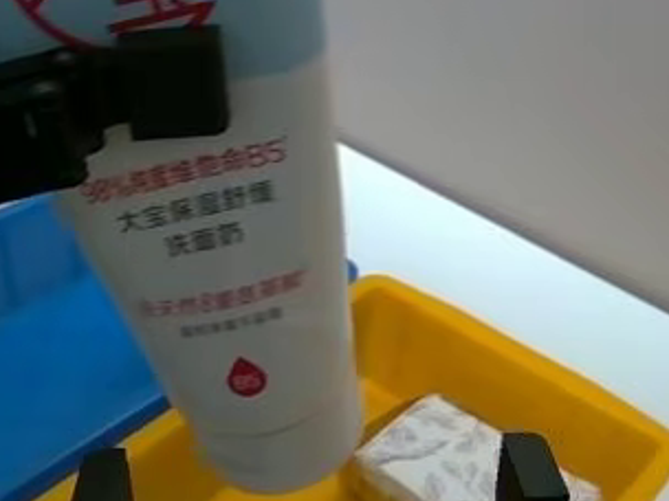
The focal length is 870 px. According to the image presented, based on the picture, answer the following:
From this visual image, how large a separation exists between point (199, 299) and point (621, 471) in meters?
0.272

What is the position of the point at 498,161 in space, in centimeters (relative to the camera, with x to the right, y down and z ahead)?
(11.0, -5.9, 60.3)

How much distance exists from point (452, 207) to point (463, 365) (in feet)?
0.743

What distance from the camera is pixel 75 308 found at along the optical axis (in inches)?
19.64

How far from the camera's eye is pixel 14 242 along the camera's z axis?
465mm

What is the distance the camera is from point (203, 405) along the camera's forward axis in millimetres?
197

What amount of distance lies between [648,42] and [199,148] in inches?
15.80

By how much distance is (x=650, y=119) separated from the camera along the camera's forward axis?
0.513 metres

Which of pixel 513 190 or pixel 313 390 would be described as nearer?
pixel 313 390

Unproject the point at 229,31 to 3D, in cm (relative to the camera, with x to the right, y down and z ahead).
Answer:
(-1.7, -3.5, 14.5)

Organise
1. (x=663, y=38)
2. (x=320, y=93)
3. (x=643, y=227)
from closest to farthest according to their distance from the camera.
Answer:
(x=320, y=93) < (x=663, y=38) < (x=643, y=227)

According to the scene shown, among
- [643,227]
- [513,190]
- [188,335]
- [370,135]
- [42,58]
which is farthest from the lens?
[370,135]

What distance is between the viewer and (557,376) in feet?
1.309

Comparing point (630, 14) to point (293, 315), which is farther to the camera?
point (630, 14)

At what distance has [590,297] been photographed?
1.841 ft

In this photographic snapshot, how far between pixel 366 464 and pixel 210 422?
19.6cm

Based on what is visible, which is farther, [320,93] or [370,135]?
[370,135]

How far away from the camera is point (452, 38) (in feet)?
1.918

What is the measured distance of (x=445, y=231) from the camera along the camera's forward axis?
61.0 cm

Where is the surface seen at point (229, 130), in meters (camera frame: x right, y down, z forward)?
(-0.019, -0.021, 0.155)

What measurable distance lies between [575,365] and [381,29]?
10.67 inches

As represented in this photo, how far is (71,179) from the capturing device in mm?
139

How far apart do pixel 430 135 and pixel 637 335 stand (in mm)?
203
